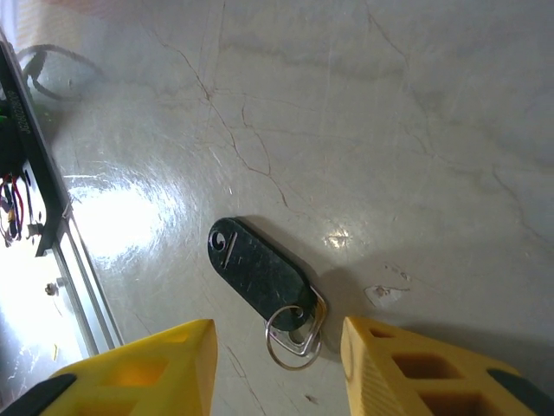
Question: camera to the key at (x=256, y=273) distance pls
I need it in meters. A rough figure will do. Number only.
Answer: 0.11

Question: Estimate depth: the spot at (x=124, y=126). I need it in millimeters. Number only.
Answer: 168

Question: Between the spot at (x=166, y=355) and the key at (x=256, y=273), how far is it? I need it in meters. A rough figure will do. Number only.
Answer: 0.04

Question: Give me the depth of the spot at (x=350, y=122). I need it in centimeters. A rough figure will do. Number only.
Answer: 9

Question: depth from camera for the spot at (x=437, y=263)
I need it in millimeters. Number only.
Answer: 77

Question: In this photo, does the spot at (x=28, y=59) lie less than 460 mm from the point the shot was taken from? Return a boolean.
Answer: true

